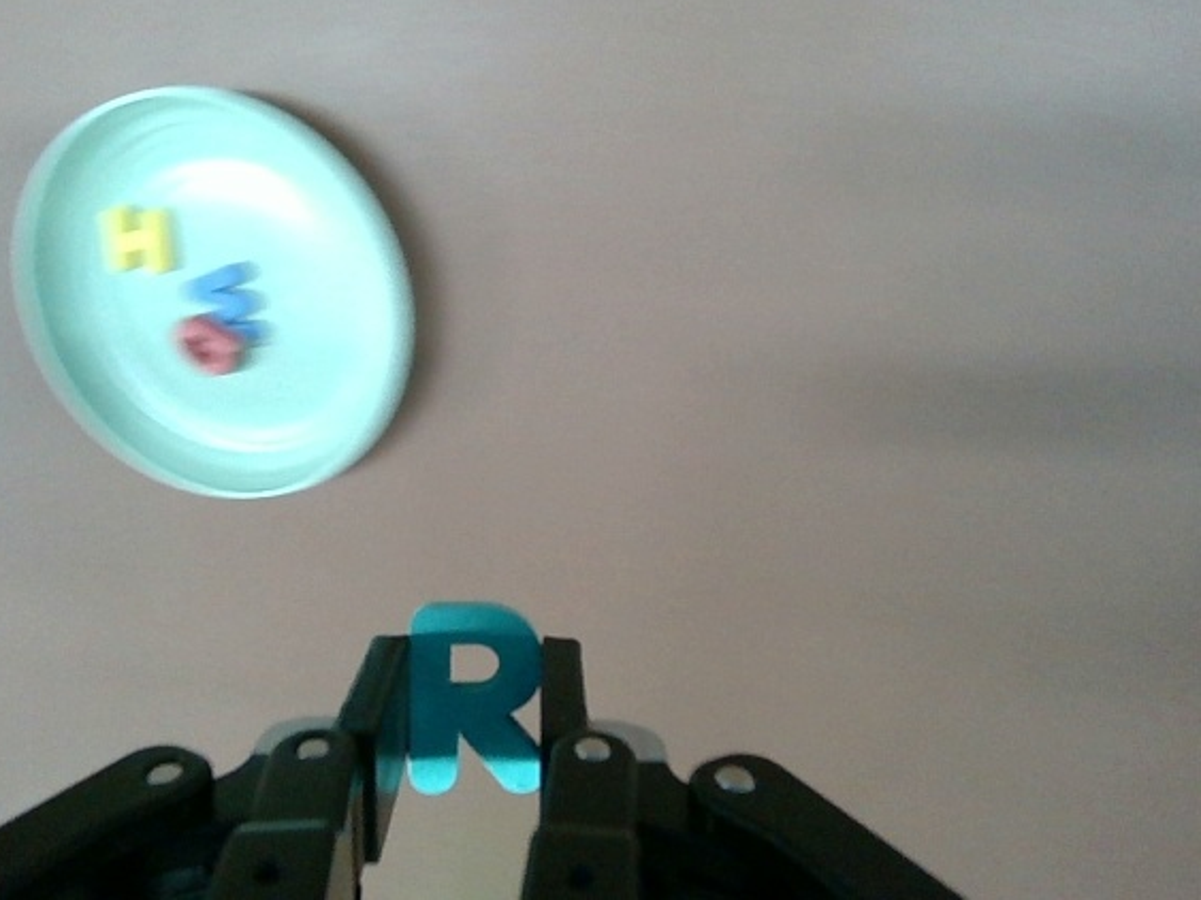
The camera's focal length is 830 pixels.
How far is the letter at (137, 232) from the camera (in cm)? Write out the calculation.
Physical span ≈ 2.7 cm
Edges: (137, 210), (137, 265)
Apparent span = 265 - 210 = 55 px
Distance from the camera = focal length * physical span / apparent span = 830 * 2.7 / 55 = 40.7 cm
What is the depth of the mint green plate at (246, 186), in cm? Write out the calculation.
Physical span ≈ 19.8 cm
Edges: (213, 90), (213, 493)
Apparent span = 493 - 90 = 403 px
Distance from the camera = focal length * physical span / apparent span = 830 * 19.8 / 403 = 40.8 cm
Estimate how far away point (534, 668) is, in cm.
14.9
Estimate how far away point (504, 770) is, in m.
0.146
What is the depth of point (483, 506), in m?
0.428
